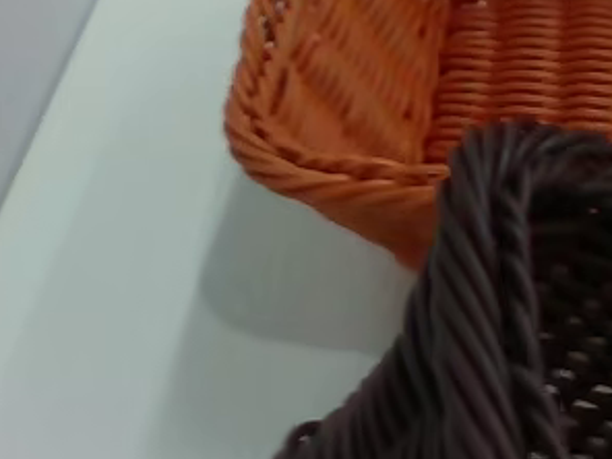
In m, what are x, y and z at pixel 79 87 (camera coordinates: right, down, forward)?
(-0.099, -0.062, 0.546)

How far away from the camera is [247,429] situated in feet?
1.39

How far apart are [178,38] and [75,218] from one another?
100 mm

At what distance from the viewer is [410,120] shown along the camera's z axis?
478 mm

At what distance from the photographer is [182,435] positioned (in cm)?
42.6

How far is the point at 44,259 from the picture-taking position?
492mm

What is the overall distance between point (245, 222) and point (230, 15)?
11.9cm

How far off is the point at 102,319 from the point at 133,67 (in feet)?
0.43

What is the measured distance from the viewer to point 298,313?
17.58 inches

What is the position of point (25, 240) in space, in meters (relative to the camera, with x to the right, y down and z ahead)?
(-0.113, 0.005, 0.500)

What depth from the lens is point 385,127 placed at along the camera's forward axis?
46.2 centimetres

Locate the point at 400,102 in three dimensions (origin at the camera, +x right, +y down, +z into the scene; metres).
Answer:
(0.035, -0.048, 0.475)

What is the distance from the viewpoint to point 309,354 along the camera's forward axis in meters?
0.43

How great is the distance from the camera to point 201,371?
0.44 metres

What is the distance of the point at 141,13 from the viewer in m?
0.57

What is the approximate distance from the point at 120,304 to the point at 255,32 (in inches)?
4.79

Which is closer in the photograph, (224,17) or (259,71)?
(259,71)

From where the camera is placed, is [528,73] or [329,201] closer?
[329,201]

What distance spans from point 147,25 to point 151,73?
31mm

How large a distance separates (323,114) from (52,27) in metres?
0.18
